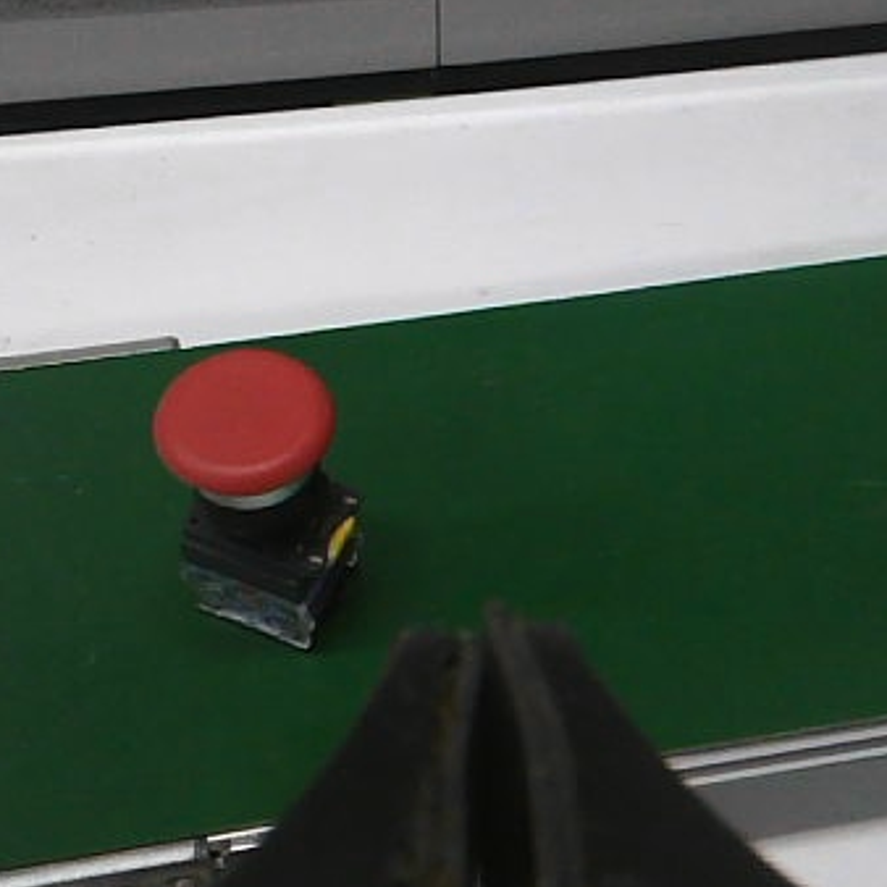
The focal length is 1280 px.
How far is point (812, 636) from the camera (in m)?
0.325
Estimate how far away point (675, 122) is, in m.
0.546
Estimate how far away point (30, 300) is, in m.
0.485
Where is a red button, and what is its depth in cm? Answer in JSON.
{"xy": [242, 423], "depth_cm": 27.8}
